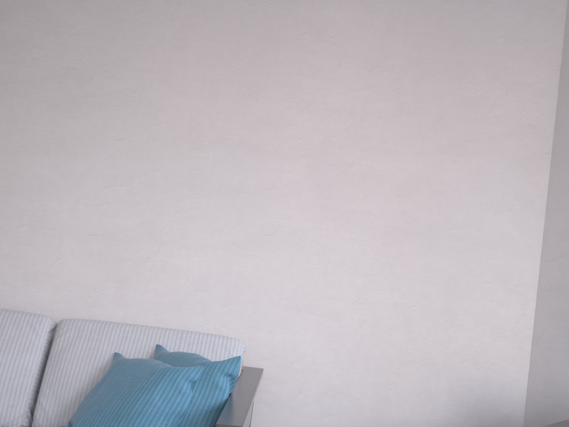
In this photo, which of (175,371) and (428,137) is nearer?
(175,371)

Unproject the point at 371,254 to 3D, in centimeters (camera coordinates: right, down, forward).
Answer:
(33, 16, 271)

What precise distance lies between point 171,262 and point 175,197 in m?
0.25

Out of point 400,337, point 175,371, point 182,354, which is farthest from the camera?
point 400,337

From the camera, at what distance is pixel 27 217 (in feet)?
9.07

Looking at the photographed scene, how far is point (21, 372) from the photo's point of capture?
2442mm

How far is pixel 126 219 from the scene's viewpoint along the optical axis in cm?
275

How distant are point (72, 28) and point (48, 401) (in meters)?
1.39

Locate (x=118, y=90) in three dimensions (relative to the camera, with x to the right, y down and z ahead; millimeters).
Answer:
(-629, -464, 2801)

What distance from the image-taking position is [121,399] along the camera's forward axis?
2136mm

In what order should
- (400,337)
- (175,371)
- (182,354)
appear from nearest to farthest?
1. (175,371)
2. (182,354)
3. (400,337)

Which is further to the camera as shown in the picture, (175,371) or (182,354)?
(182,354)

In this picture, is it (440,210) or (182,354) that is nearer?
(182,354)

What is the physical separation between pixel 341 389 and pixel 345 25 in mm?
1385

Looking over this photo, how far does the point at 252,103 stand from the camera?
2780 millimetres

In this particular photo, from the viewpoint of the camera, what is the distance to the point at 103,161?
109 inches

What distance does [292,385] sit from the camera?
2.67 meters

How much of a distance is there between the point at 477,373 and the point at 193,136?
55.1 inches

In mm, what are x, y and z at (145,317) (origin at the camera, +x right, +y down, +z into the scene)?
(-521, 390, 2714)

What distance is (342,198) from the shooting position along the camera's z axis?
2736 mm

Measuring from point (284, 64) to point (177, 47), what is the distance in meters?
0.41

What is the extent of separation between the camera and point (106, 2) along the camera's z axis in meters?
2.83

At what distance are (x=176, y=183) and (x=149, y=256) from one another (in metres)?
0.29
